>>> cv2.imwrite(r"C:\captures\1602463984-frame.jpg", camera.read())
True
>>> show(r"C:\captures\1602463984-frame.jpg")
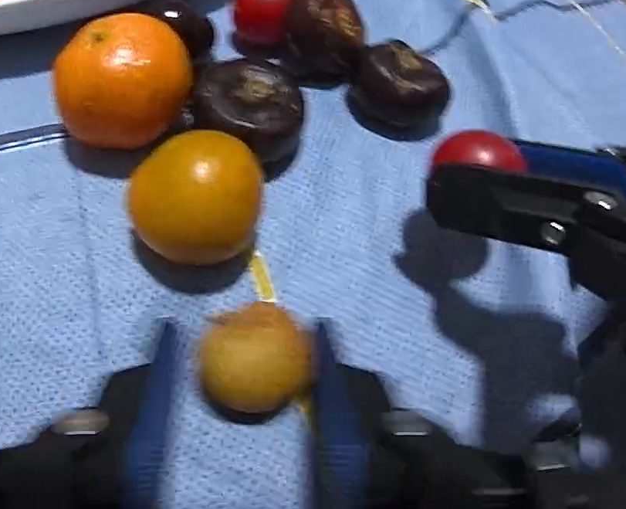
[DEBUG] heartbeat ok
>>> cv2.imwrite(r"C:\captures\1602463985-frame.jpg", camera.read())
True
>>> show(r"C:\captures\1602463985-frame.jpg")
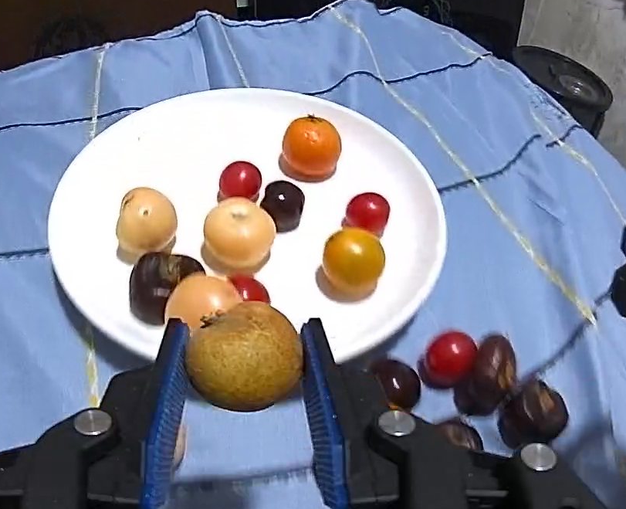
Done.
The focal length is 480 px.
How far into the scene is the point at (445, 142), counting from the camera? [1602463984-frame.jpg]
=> approx. 0.134 m
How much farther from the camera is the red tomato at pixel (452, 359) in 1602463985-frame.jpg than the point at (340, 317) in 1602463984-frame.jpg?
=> 0.110 m
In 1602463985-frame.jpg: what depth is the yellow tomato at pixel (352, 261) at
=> approx. 0.269 m
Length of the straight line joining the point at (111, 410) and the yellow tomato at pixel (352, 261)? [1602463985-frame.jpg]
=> approx. 0.198 m
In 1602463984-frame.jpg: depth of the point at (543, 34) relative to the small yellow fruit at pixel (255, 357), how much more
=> approx. 0.134 m
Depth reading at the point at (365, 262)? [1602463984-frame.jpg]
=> approx. 0.150 m
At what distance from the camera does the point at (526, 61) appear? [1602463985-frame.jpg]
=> approx. 1.306 m
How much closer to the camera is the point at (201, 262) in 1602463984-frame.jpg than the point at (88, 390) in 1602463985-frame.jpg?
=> 0.106 m
